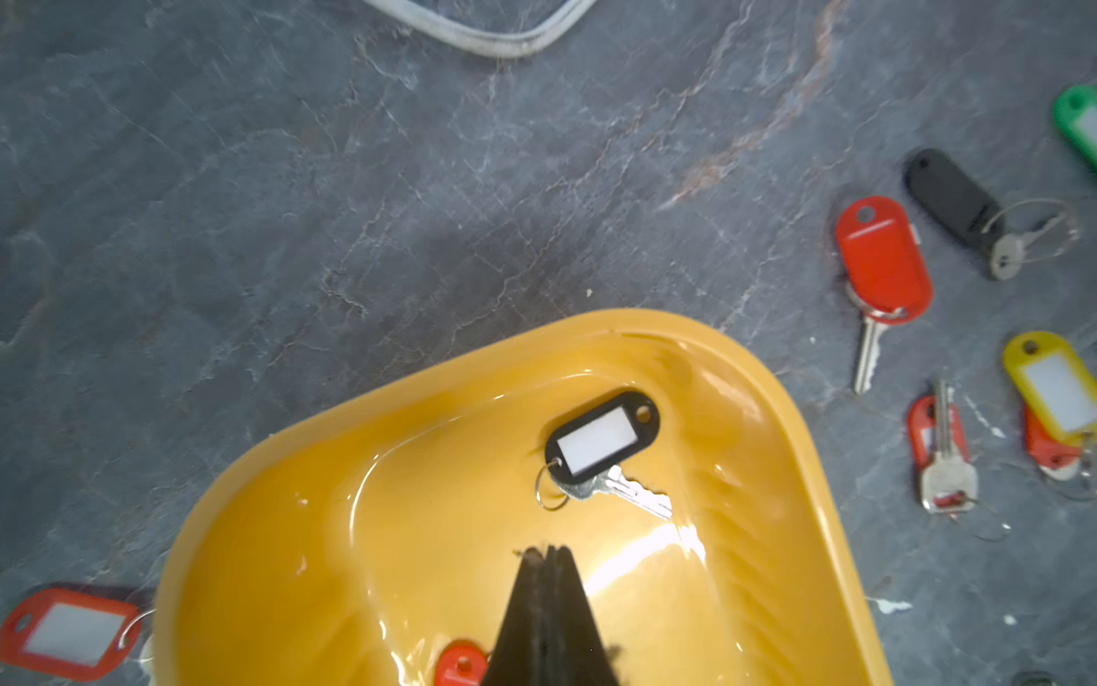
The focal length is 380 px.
Going sideways from the right border of the picture to the black-tagged key at column 961, row 206, would the path cross the black tag at column 603, row 437's horizontal position?
no
After rotating the image a quarter turn to the left, would the black-tagged key at column 961, row 206 sit above or below the black tag at column 603, row 437?
above
